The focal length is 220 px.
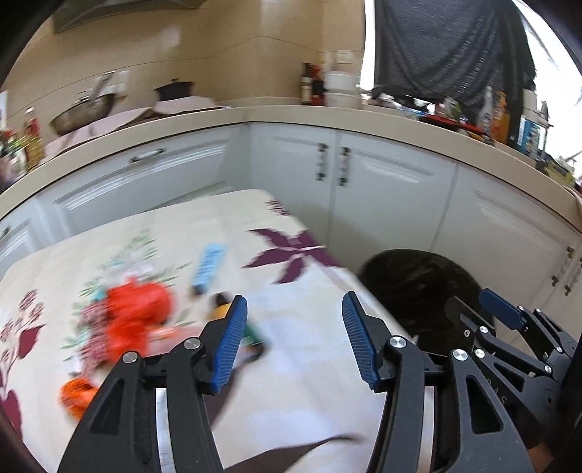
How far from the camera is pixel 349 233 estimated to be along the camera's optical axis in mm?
714

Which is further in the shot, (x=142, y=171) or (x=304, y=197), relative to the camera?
(x=304, y=197)

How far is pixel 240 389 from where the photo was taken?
0.142 metres

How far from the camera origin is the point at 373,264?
0.389 m

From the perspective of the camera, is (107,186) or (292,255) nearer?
(292,255)

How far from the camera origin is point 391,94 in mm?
790

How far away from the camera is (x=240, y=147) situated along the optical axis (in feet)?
2.644

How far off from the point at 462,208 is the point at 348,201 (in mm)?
341

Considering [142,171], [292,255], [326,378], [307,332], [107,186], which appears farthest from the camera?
[142,171]

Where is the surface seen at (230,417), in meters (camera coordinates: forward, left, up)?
(0.121, 0.046, -0.126)

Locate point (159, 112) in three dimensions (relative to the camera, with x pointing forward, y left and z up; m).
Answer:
(0.531, 0.436, 0.428)

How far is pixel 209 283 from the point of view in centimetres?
23.3

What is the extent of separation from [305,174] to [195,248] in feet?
1.734

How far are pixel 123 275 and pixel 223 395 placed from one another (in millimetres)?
212

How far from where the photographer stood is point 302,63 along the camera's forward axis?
87.4 centimetres

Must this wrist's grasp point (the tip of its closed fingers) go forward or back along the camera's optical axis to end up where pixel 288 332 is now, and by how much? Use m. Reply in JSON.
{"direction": "forward", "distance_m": 0.058}

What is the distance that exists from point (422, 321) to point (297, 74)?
1169 mm

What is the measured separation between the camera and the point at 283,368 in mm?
159

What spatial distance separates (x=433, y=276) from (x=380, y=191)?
0.281 meters

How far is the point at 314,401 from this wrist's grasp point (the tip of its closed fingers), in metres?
0.084

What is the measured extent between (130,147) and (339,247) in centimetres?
76.4

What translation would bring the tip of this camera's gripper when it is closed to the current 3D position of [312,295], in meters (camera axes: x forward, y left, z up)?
(0.095, -0.019, -0.018)

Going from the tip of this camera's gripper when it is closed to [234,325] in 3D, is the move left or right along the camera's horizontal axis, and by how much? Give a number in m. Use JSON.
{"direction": "left", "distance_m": 0.028}

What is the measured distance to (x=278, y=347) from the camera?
6.91 inches

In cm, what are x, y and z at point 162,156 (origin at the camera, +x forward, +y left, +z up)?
(58.6, 42.3, 28.2)

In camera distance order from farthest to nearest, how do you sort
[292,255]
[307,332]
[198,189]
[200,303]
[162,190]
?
[198,189], [162,190], [292,255], [200,303], [307,332]

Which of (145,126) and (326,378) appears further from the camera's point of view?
(145,126)
